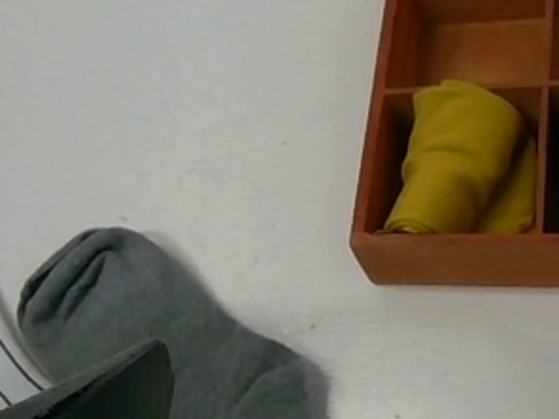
Query: How far away from the viewer does point <6, 319> sit? Report lengths in centimeters.
Result: 46.3
Query: How far away from the viewer does point <291, 106> sit? Report lengths in centimeters.
Result: 46.5
Query: How far away from the viewer does point <425, 399> sit? Report lengths in centimeters.
Result: 34.9
